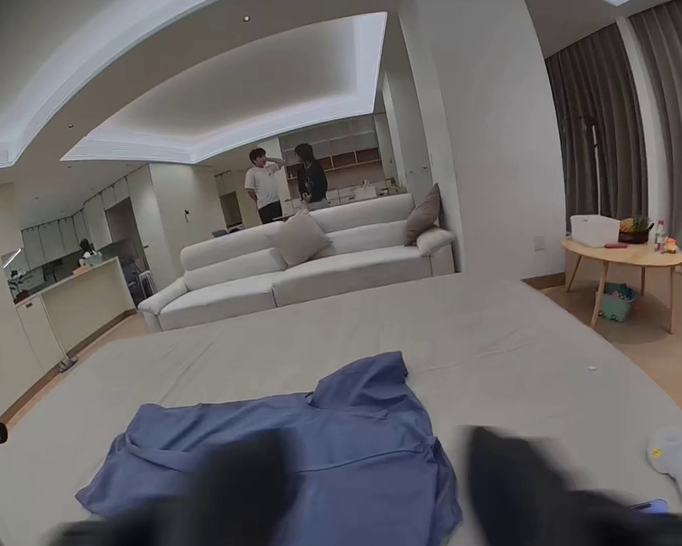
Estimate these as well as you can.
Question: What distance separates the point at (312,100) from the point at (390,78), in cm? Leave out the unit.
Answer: 188.0

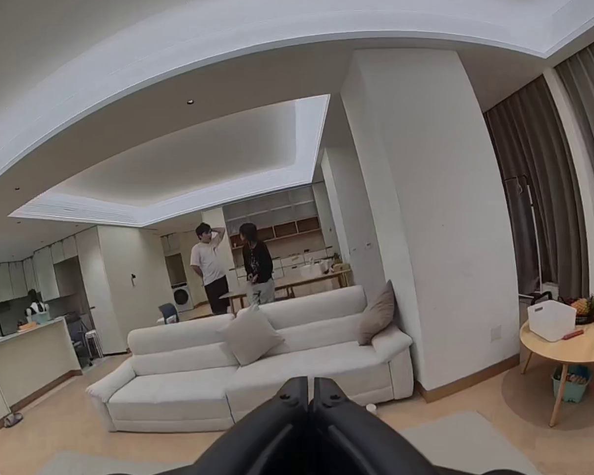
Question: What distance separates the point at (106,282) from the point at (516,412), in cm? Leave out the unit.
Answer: 559.9

